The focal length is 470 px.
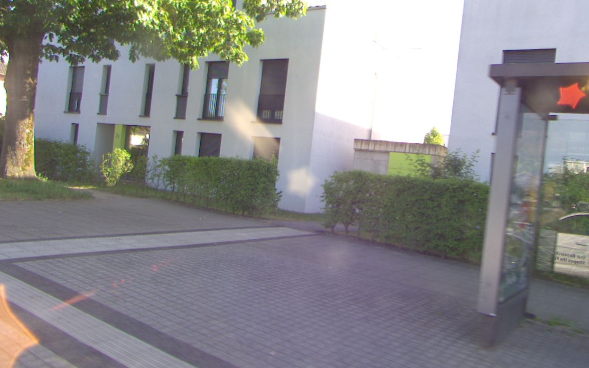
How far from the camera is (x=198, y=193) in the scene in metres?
13.1

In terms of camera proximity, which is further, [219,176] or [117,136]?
[117,136]

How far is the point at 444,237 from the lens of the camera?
8495 mm

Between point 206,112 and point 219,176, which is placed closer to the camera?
point 219,176

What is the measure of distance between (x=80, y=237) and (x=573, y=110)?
6.64 meters

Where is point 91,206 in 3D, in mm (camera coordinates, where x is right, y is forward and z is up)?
(-4366, 10881, -476)

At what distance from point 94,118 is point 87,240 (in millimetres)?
19331

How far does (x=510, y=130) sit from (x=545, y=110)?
4.30 ft

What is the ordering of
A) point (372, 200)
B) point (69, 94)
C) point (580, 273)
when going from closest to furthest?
point (580, 273) < point (372, 200) < point (69, 94)

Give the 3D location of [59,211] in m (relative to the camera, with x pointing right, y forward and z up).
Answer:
(-4.50, 9.74, -0.52)

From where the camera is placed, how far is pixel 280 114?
1784cm

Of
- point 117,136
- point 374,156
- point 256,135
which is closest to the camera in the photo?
point 374,156

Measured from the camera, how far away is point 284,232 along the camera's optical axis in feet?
31.4

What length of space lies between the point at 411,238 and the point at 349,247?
4.06ft

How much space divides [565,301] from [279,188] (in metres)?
12.3

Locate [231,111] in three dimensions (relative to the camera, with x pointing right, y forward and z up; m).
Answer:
(-2.41, 18.98, 2.75)

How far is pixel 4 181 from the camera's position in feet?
43.0

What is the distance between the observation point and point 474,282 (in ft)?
21.1

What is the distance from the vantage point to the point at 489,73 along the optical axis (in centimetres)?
373

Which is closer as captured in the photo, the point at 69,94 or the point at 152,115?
the point at 152,115

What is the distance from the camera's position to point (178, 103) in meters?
21.0

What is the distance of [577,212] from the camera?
6841mm

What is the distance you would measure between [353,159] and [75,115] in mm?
15940
